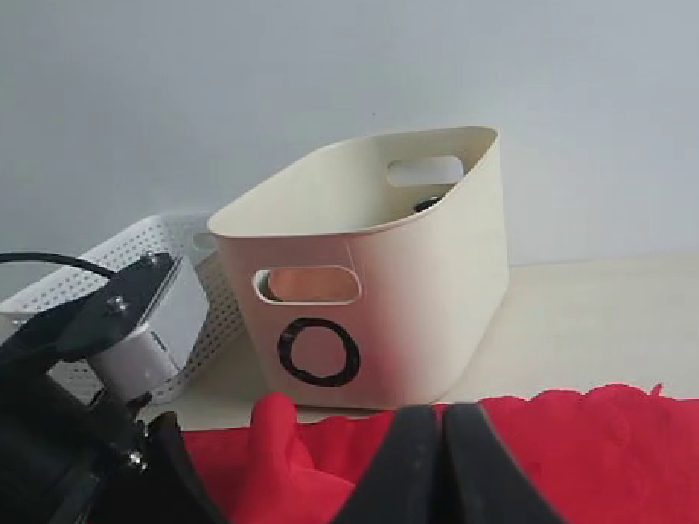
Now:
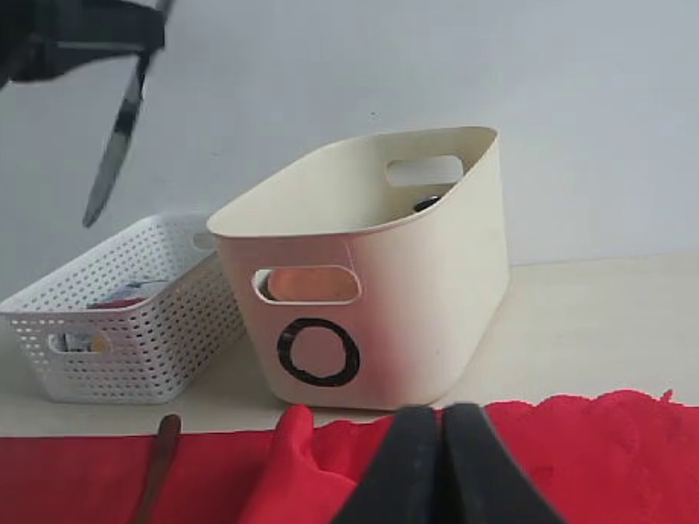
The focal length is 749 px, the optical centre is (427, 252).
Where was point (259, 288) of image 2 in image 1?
[260, 288]
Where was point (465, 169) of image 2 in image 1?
[465, 170]
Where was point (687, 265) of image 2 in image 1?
[686, 265]
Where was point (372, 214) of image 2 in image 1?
[372, 214]
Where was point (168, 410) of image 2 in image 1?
[166, 408]
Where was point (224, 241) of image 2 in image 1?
[225, 241]
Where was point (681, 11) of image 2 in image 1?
[680, 12]
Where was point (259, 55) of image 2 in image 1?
[259, 55]
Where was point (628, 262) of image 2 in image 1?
[627, 262]
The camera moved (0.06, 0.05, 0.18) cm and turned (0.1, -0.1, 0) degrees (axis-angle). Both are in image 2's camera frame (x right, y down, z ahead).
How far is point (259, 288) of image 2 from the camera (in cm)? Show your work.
In image 1: (260, 288)
Lens distortion: small
Corrected for the turn = (260, 288) rotated by (-0.1, 0.1, 0) degrees = (261, 289)
Parallax in x = 261 − 259 = 2 px, too small to triangulate
Depth by eye ≈ 50.5 cm
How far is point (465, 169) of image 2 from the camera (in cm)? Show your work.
In image 1: (465, 170)
Lens distortion: small
Corrected for the turn = (465, 170) rotated by (-0.1, 0.1, 0) degrees = (466, 171)
Parallax in y = 171 − 169 = 2 px, too small to triangulate
Depth by eye ≈ 66.4 cm
